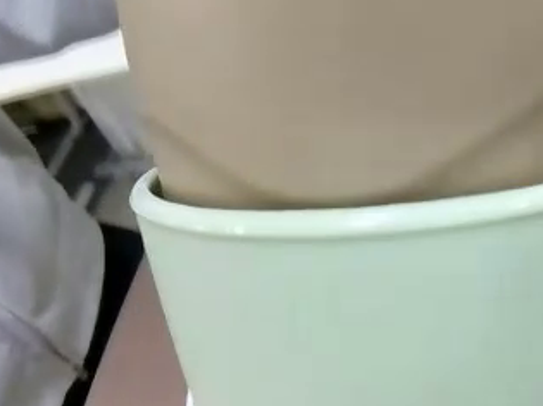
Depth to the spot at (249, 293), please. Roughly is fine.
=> Around 7cm.
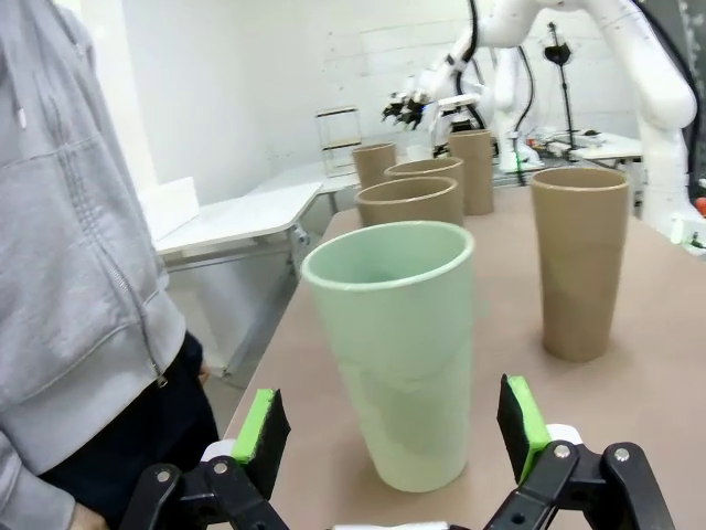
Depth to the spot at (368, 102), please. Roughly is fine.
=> Around 326cm.
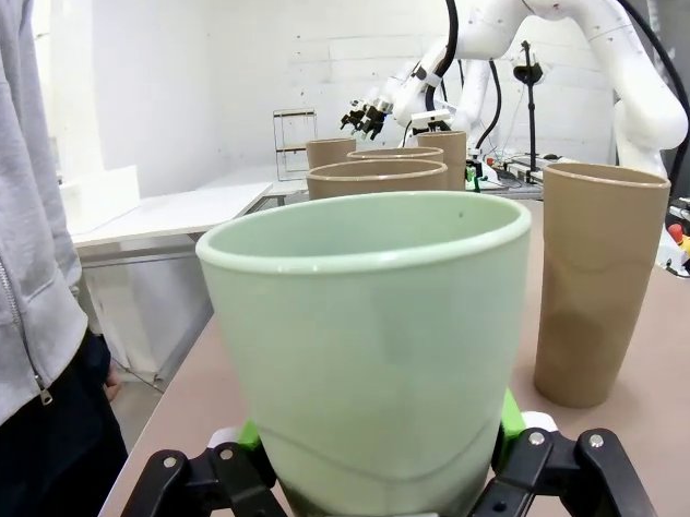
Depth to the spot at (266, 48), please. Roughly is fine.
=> Around 301cm.
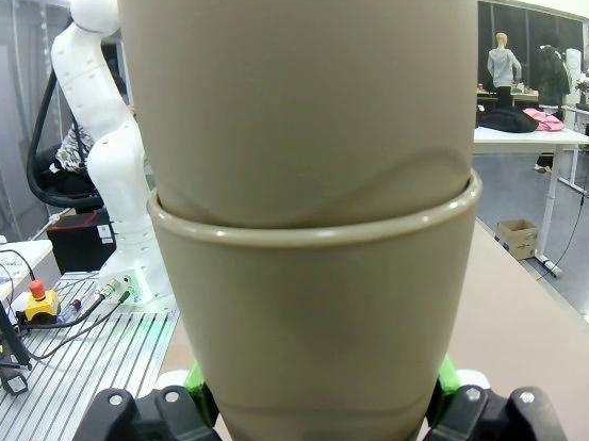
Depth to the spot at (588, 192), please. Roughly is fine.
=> Around 336cm.
